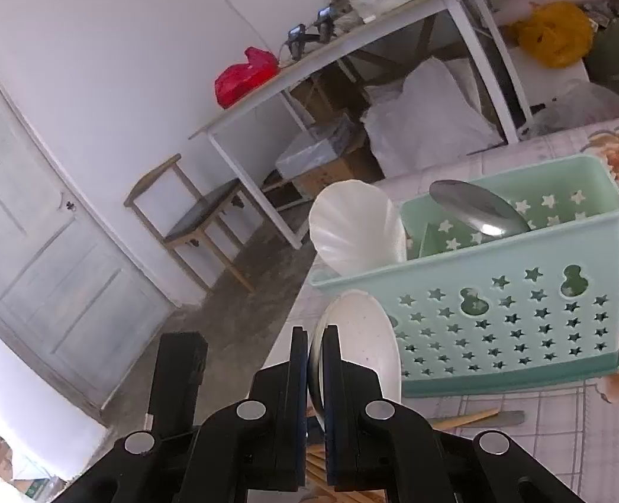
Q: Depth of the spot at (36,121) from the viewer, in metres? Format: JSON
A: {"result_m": 1.4}
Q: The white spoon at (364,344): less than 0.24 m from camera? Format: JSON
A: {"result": true}
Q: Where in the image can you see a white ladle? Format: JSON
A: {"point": [358, 228]}
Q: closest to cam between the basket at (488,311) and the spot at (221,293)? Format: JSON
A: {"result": "basket at (488,311)"}
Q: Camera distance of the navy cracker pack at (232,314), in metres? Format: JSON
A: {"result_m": null}
